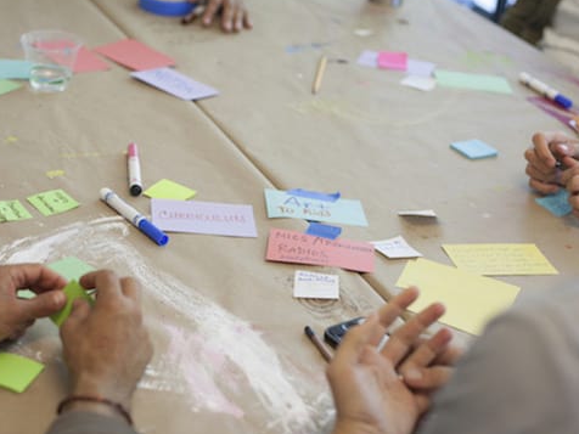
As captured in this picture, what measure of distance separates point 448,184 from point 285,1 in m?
0.99

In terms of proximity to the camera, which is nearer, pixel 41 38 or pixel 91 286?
pixel 91 286

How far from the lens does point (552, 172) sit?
154cm

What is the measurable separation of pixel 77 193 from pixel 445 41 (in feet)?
3.85

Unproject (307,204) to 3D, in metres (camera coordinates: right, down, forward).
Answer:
(0.03, -0.02, 1.41)

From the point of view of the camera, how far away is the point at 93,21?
6.68 feet

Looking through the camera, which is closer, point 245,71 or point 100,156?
point 100,156

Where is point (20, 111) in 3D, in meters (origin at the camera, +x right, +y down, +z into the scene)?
(-0.52, -0.21, 1.60)

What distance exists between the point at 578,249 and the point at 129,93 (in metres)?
0.92

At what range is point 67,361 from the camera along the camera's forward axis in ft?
3.28

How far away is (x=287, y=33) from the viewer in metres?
2.10

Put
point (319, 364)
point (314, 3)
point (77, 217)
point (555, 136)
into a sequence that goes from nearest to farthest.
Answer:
point (319, 364), point (77, 217), point (555, 136), point (314, 3)

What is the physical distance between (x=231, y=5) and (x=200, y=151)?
0.73 metres

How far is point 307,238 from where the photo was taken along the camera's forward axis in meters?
1.32

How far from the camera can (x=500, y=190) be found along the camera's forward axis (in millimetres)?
1546

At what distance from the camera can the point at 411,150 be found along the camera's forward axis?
1.64 m

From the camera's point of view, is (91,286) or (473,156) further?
(473,156)

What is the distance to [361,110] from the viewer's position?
1.77 m

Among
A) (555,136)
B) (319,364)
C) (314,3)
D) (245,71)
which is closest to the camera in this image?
(319,364)

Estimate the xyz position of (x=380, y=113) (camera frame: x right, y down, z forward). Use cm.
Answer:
(19, -22, 176)

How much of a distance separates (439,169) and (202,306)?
629mm

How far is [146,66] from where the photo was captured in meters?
1.83

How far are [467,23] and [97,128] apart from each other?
1186mm
